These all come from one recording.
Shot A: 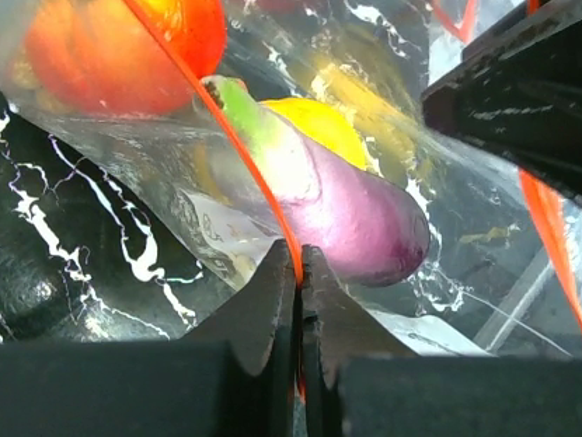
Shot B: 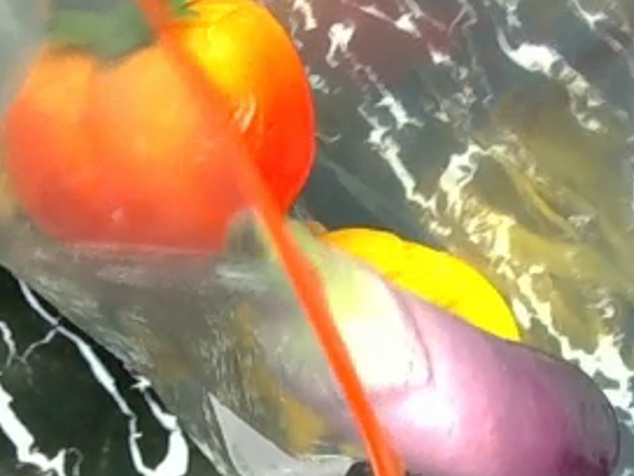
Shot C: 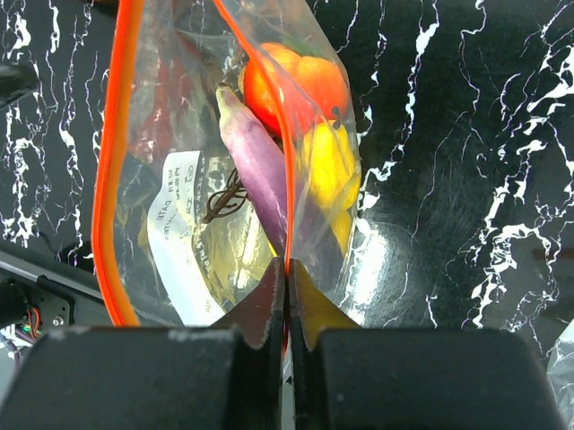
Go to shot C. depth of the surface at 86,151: 45 centimetres.
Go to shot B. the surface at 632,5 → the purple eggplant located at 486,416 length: 36 centimetres.
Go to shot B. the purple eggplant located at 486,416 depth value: 19 centimetres.
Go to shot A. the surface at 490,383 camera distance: 3 centimetres.
